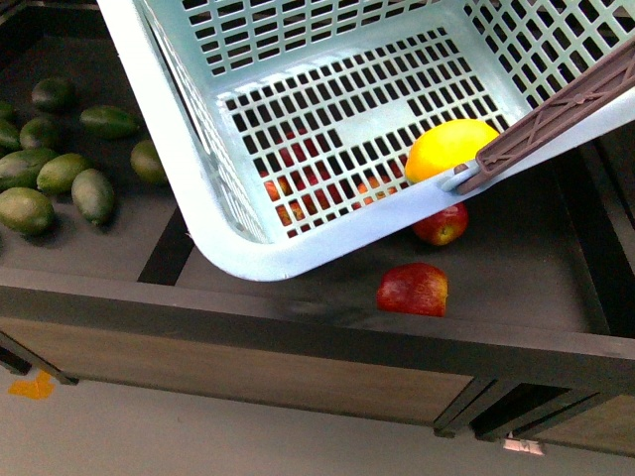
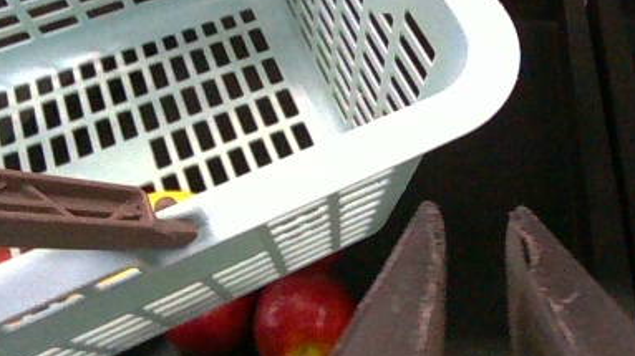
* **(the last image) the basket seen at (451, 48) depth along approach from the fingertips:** 137 mm
